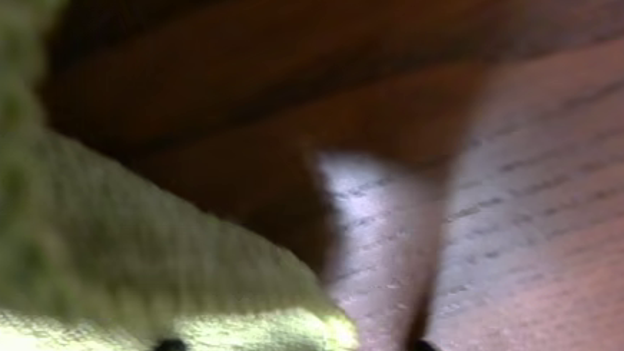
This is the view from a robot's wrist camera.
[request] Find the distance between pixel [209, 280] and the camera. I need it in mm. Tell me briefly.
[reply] I'd estimate 71 millimeters.
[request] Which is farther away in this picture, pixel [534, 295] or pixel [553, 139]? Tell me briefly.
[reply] I'd go with pixel [534, 295].
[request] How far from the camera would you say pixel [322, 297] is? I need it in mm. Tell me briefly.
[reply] Close to 80 millimeters.
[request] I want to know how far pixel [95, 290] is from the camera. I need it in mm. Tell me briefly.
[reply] Somewhere near 69 millimeters.
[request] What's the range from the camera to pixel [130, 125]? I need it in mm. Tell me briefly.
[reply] About 60 millimeters from the camera.
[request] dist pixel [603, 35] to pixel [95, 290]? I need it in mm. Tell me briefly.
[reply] approx 76 millimeters
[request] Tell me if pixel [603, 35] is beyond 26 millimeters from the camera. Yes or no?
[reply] Yes
